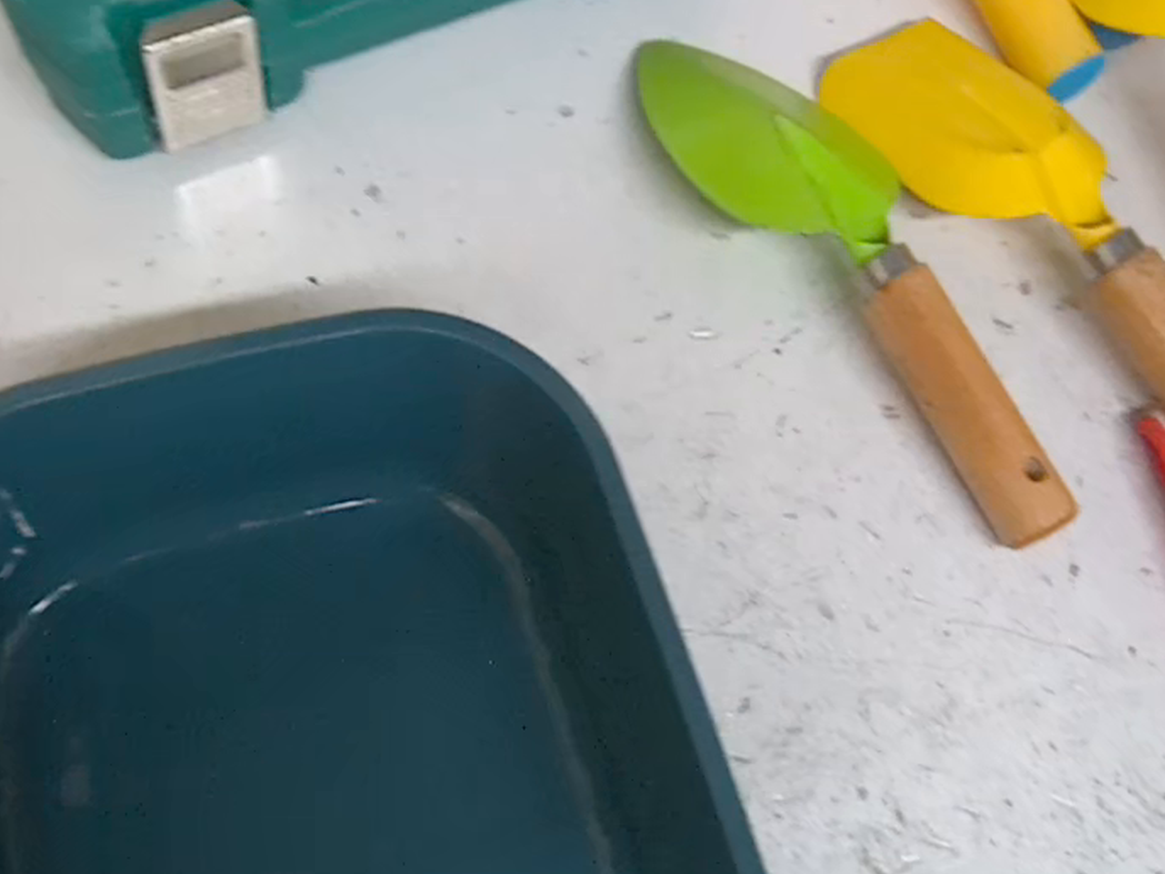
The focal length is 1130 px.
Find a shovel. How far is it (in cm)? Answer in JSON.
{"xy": [762, 151], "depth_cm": 34.6}
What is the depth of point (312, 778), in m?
0.277
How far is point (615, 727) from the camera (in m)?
0.266
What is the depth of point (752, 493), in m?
0.326
